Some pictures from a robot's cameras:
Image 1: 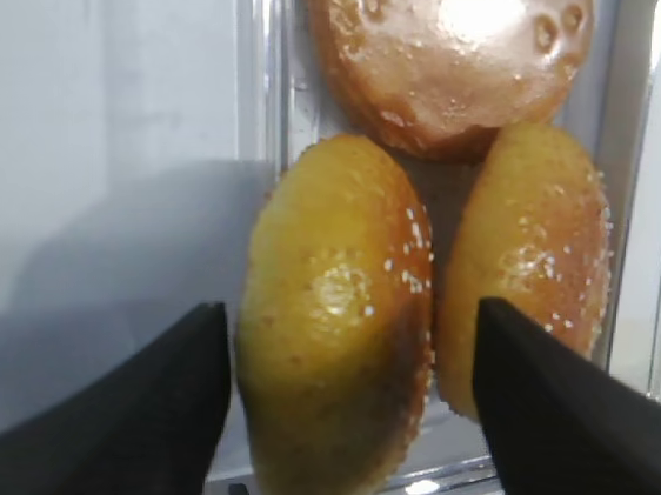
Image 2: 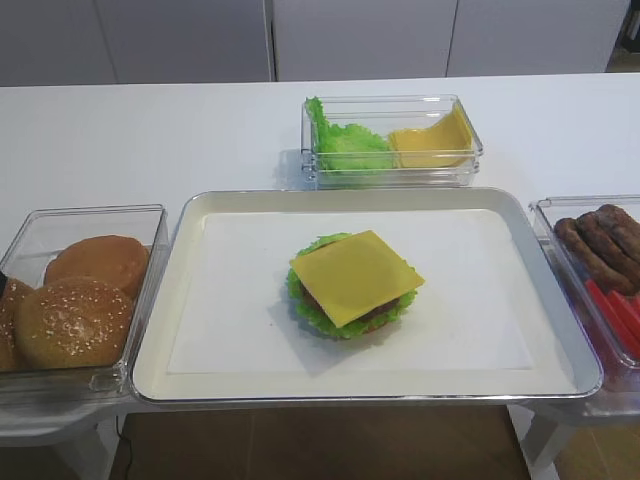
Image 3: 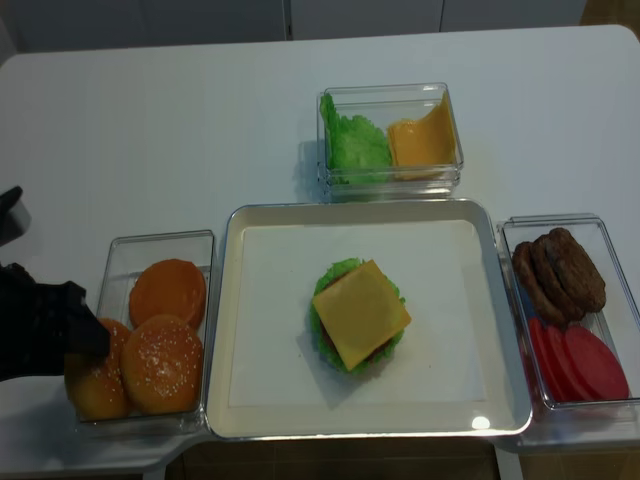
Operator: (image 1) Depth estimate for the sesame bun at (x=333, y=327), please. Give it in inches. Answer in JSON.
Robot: {"value_in": 4.2}
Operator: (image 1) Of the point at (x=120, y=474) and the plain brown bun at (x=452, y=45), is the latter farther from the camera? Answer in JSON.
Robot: {"value": true}
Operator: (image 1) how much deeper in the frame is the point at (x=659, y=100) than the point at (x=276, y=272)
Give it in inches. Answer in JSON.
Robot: {"value_in": 4.0}
